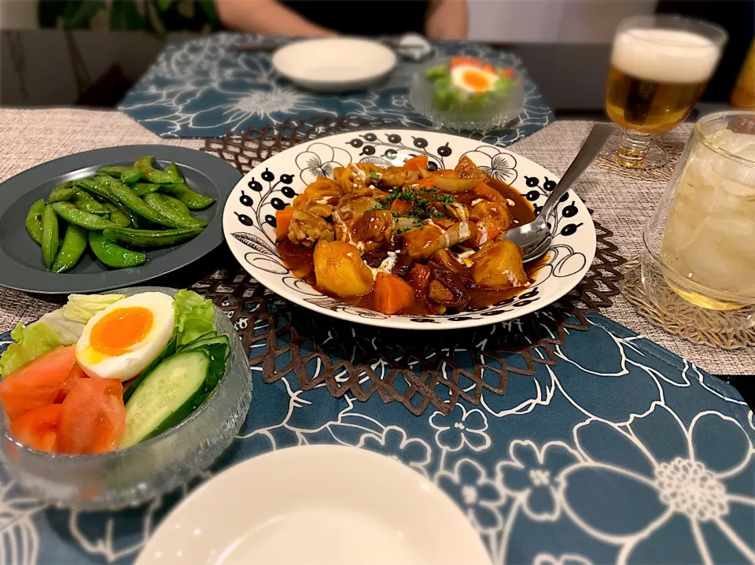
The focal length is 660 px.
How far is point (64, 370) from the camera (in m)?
0.406
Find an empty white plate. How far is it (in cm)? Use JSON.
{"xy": [334, 63], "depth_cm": 90.3}
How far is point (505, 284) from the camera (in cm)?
49.4
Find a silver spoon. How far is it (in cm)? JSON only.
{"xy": [539, 226], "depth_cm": 54.2}
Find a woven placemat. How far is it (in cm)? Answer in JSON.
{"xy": [382, 348], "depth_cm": 47.7}
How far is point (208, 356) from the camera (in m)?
0.400
